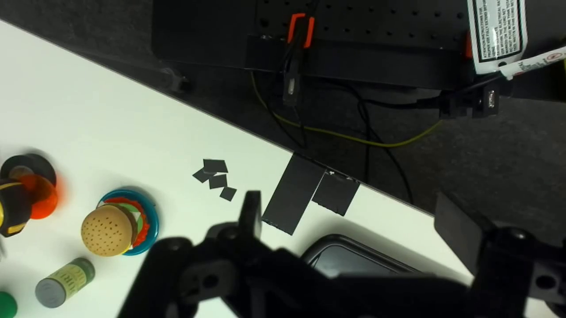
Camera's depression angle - 80 degrees
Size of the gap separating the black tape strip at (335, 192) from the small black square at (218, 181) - 12.3 cm
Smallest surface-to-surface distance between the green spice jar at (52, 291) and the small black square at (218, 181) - 21.8 cm
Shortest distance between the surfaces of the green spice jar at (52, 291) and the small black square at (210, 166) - 22.6 cm
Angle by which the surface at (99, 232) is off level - 8 degrees
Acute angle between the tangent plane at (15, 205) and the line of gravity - 7 degrees
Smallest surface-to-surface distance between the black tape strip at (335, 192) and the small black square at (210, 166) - 12.5 cm
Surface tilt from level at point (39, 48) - 0 degrees
